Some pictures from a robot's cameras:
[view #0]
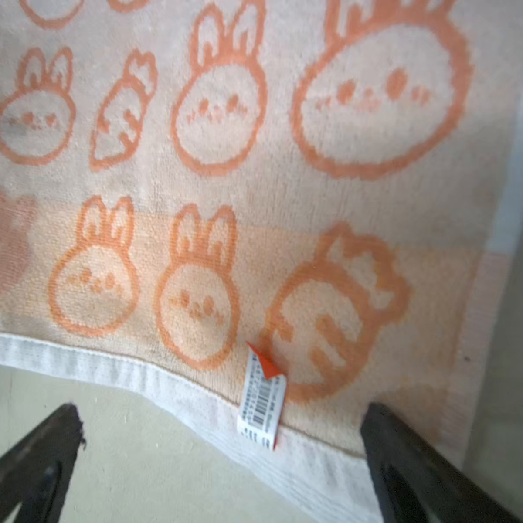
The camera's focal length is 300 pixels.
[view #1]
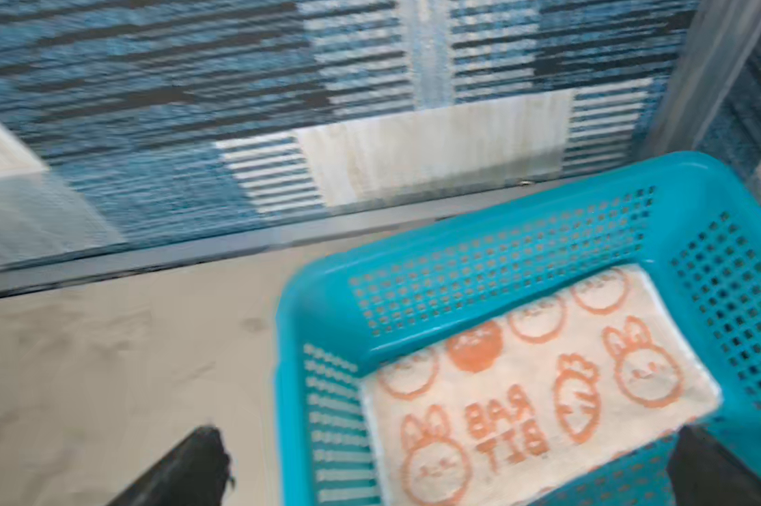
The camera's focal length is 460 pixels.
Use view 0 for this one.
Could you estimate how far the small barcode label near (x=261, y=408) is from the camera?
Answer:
11.8 centimeters
